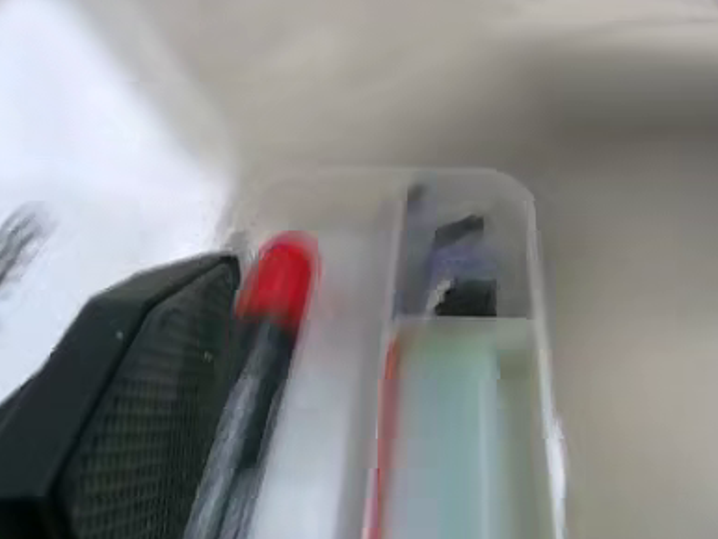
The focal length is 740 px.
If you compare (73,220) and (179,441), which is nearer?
(179,441)

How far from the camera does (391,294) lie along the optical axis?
187 mm

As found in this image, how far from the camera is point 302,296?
7.00 inches

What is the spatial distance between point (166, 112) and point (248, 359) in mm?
69

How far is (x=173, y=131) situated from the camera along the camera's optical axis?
0.620 ft

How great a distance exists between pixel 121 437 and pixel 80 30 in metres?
0.124

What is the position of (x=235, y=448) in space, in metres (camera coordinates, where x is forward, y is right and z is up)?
(0.147, -0.023, -0.035)

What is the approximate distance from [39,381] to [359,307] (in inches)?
4.84

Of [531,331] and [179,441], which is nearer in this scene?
[179,441]

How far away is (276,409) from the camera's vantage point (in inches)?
6.41

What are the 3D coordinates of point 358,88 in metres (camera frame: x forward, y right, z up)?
(0.280, 0.000, 0.069)

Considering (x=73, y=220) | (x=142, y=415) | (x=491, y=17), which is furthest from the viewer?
(x=491, y=17)

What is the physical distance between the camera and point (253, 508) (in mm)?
149

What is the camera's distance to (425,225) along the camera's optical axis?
20.2 cm

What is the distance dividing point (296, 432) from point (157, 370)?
0.312ft

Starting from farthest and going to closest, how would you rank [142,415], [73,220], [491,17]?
[491,17], [73,220], [142,415]

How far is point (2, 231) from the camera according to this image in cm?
13.7

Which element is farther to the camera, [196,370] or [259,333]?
[259,333]

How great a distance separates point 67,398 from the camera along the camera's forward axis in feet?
0.215

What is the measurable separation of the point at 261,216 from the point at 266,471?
0.080m

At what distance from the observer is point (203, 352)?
89mm

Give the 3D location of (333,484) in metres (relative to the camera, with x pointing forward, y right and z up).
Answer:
(0.157, -0.005, -0.045)

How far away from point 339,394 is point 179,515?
0.093 m
